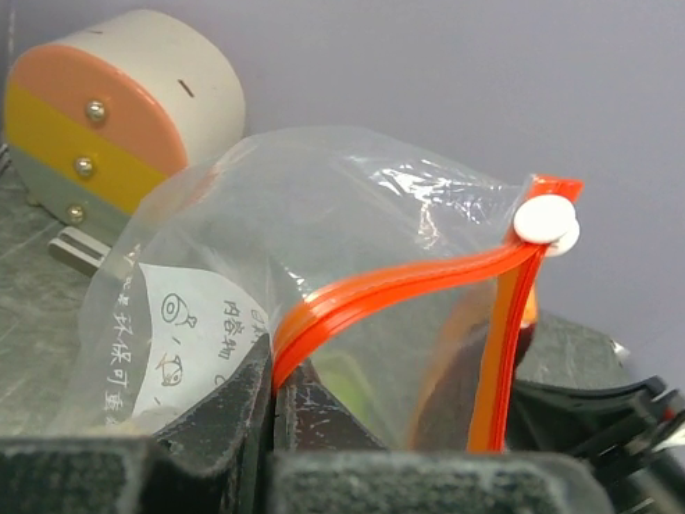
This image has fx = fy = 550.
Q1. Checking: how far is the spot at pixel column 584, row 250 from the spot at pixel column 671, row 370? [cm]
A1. 31.1 cm

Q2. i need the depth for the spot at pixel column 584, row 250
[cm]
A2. 94.7 cm

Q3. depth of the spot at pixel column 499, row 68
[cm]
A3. 71.3 cm

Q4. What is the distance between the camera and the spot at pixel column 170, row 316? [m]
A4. 0.165 m

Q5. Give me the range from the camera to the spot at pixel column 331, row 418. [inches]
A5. 3.7 in

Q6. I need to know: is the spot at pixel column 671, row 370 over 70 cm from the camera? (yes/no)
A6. yes

